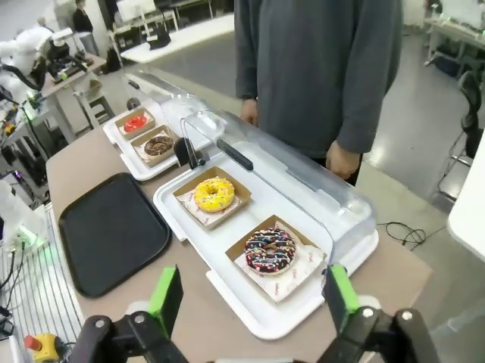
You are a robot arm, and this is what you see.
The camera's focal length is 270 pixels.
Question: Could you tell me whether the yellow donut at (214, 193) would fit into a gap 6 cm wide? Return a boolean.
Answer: false

